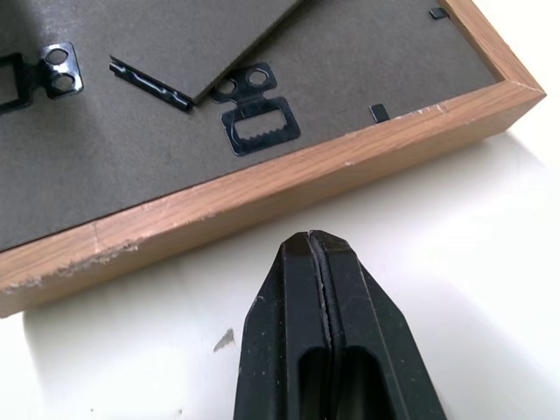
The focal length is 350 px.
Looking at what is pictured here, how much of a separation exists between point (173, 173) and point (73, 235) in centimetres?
3.2

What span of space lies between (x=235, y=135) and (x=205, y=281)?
48 mm

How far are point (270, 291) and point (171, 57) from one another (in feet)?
0.301

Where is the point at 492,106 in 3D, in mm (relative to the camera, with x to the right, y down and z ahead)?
(72, -35, 114)

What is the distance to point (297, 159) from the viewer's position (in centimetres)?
10.5

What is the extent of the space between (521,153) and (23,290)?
17.4 centimetres

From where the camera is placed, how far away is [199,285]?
112mm

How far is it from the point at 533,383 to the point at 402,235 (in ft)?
0.184

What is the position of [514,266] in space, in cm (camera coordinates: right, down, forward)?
(8.1, 1.9, 11.6)

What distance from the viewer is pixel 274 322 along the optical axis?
2.52 inches

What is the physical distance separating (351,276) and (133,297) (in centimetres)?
7.5

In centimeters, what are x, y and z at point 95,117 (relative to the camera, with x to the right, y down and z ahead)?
(-5.9, -3.0, 11.1)

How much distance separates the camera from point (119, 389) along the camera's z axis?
0.329 ft

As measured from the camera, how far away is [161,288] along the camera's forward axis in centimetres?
11.2

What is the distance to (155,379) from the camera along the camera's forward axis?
0.102m

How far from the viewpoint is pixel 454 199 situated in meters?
0.126

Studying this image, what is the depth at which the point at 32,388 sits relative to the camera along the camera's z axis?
0.100 metres

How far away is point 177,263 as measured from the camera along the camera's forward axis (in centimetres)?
11.5
